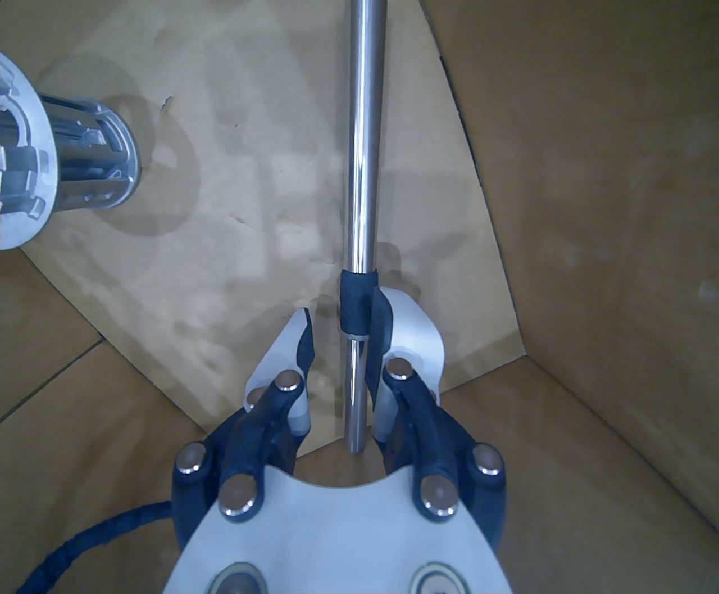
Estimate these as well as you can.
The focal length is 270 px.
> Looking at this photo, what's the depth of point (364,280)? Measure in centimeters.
approx. 11.9 cm
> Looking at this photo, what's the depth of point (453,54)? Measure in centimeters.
approx. 10.2 cm
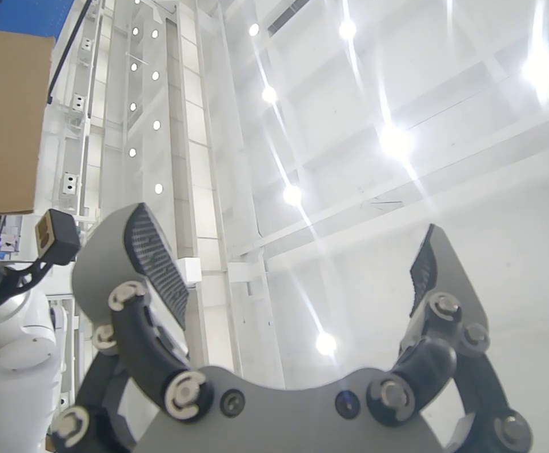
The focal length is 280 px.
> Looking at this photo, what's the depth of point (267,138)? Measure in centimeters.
approx. 799.2 cm
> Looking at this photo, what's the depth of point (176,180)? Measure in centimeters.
approx. 886.4 cm
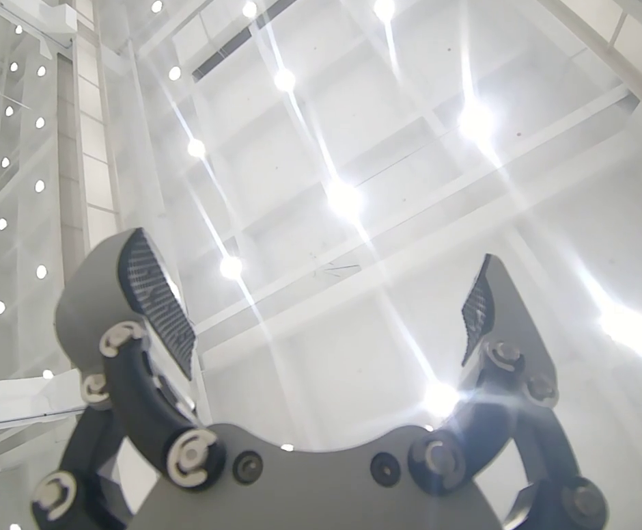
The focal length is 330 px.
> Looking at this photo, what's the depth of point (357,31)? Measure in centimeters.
approx. 658.2 cm
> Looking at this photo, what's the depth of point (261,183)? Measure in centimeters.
approx. 720.3 cm
